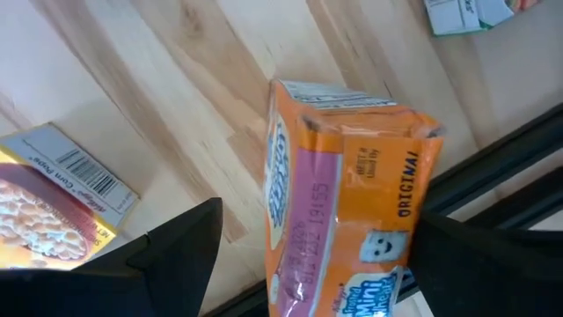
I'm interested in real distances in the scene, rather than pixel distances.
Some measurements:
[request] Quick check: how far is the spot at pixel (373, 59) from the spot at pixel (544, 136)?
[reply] 14.1 centimeters
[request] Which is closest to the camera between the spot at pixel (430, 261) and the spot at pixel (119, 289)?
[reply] The spot at pixel (119, 289)
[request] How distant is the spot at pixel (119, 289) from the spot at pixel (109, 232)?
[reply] 12.4 centimeters
